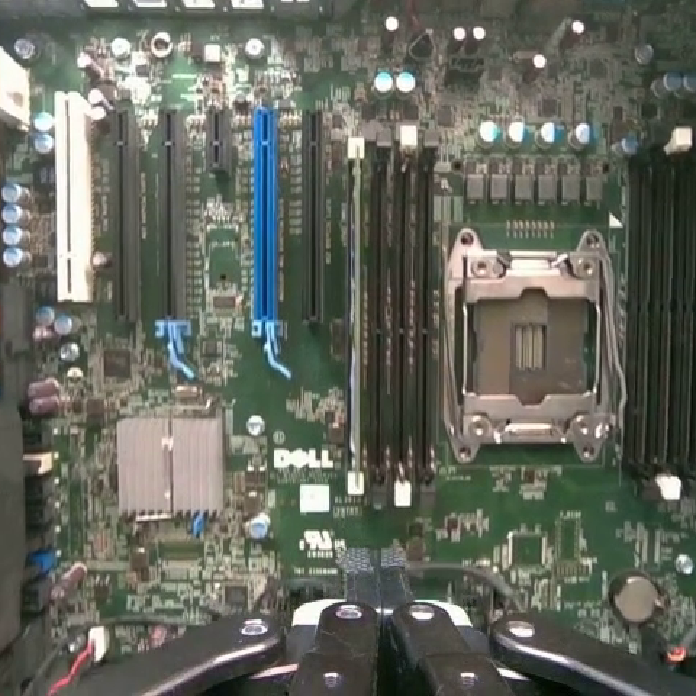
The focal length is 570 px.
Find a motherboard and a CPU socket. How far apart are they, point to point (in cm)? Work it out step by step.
Motherboard: at (377, 274), depth ≈ 25.0 cm
CPU socket: at (531, 361), depth ≈ 25.3 cm
Difference in the image plane ≈ 7.8 cm
Depth difference = 25.3 − 25.0 = 0.3 cm
Total distance = √(difference in the image plane² + depth difference²) = √(7.8² + 0.3²) = 7.8 cm
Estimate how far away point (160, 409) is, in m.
0.255
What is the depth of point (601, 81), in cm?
25.1
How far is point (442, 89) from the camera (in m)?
0.250
